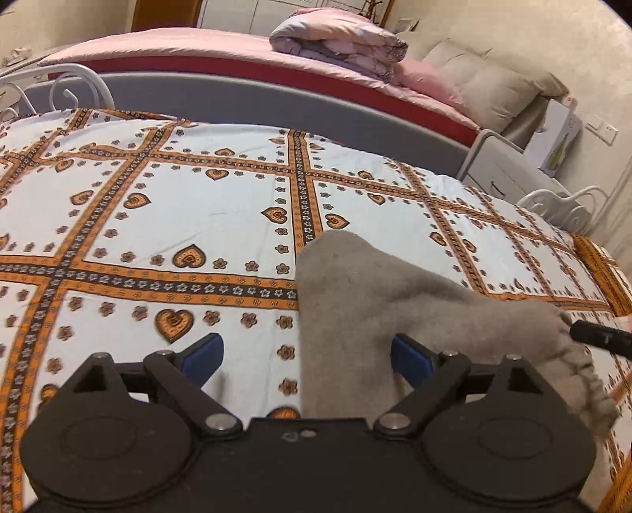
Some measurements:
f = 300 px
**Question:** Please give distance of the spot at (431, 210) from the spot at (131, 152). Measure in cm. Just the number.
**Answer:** 41.4

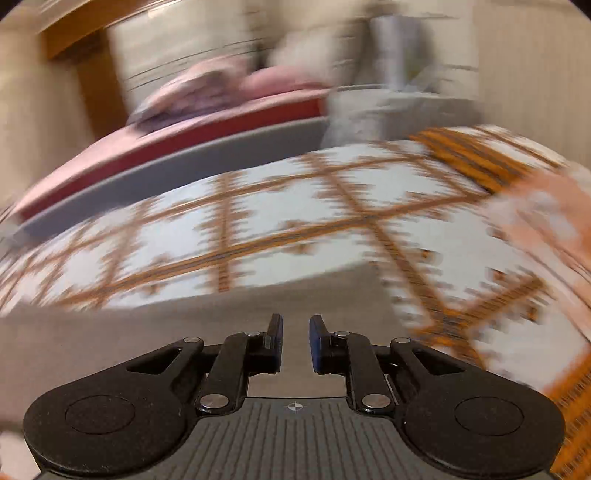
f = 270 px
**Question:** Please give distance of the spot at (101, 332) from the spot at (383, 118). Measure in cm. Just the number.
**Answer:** 78.9

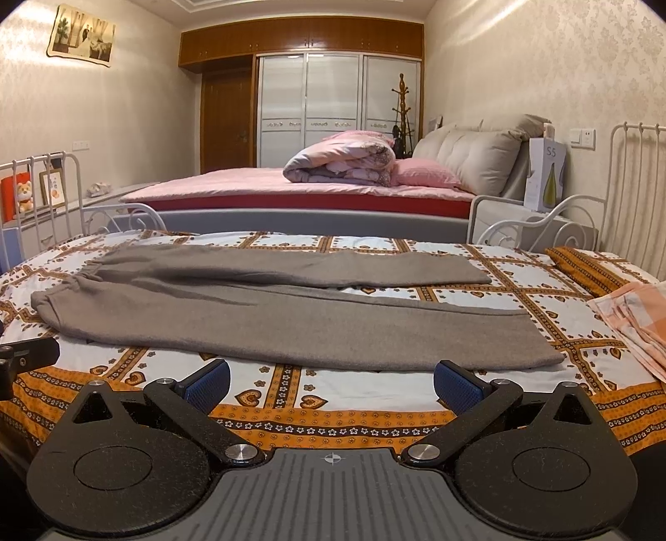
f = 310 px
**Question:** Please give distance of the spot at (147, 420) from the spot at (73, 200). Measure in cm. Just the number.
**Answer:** 301.0

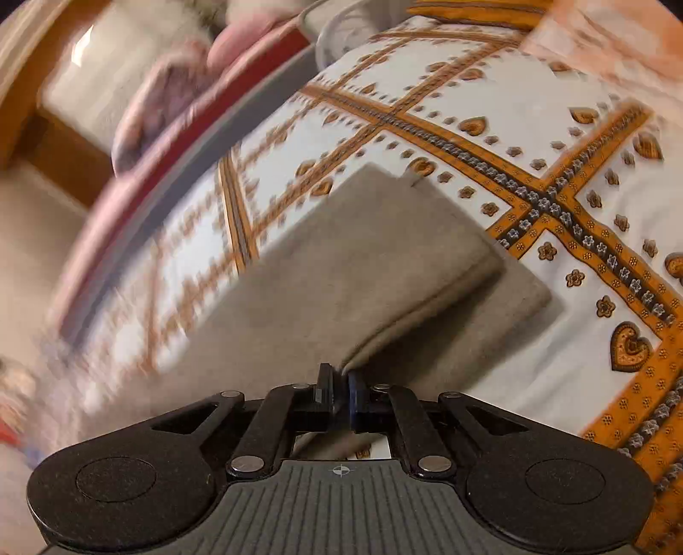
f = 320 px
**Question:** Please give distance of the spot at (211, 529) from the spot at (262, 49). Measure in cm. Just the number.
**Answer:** 122.8

